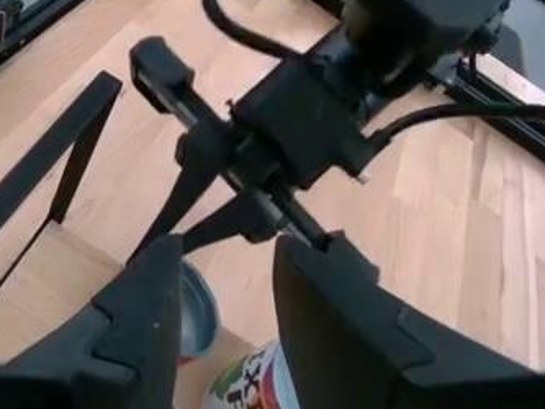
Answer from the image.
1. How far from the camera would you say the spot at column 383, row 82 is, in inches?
Looks like 11.1 in.
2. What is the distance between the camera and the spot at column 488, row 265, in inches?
About 23.9 in.
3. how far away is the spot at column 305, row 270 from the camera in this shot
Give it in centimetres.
The camera is 9.0 cm from the spot at column 305, row 270.
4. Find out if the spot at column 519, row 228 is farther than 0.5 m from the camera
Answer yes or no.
yes
